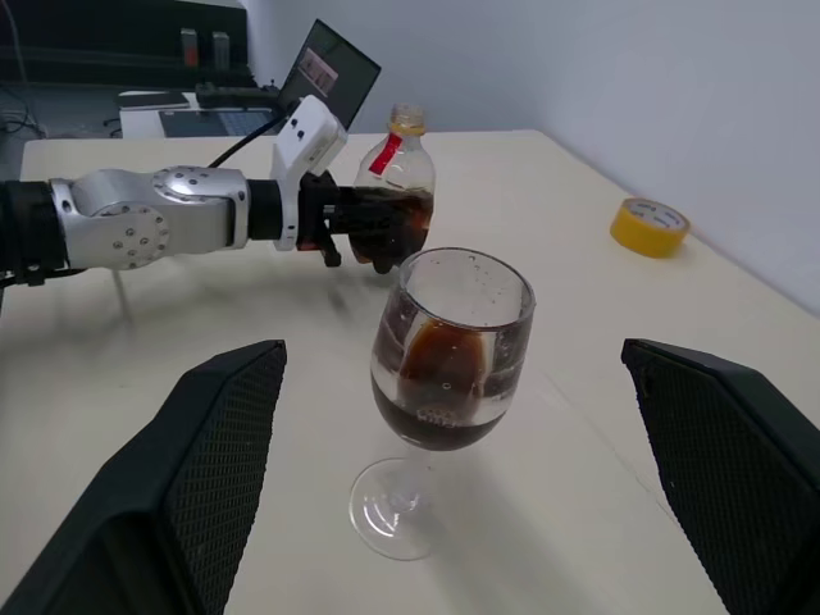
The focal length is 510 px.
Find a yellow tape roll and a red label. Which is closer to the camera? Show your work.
Yellow tape roll: at (647, 227), depth ~ 60.4 cm
Red label: at (393, 141), depth ~ 40.7 cm
Compare the depths: 40.7 < 60.4
Closer to the camera: red label
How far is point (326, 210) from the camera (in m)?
0.396
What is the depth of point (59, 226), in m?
0.310
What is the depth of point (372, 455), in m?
0.345
